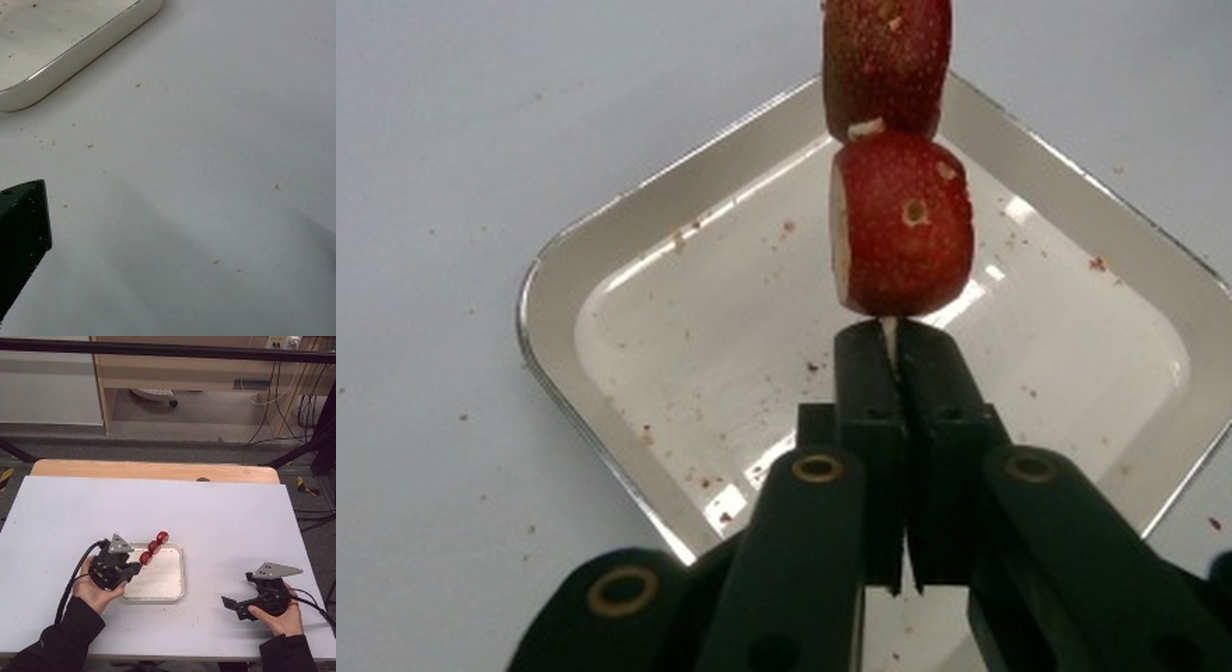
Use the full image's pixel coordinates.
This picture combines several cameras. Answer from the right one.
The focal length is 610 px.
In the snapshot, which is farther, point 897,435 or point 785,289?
point 785,289

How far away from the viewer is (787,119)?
7.32 inches

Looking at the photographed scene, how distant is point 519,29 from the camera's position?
0.723 feet

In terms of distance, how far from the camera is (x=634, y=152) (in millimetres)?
197

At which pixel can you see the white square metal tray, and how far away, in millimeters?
[639,281], 174 millimeters

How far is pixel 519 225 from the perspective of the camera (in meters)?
0.184

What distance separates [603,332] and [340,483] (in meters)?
0.070

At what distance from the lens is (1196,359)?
0.532ft

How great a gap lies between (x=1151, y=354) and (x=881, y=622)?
0.349 feet

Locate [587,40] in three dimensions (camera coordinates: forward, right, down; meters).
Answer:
(0.218, -0.069, -0.104)

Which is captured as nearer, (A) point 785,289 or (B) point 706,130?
(A) point 785,289

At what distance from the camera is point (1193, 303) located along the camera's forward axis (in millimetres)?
163

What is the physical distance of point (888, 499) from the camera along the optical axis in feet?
0.238

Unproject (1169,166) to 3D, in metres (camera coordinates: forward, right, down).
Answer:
(0.200, 0.133, -0.059)

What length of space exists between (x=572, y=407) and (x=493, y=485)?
0.032 meters

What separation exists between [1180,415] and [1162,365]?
0.050ft

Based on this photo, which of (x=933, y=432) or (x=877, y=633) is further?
(x=877, y=633)

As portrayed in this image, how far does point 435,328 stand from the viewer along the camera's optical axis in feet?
0.556
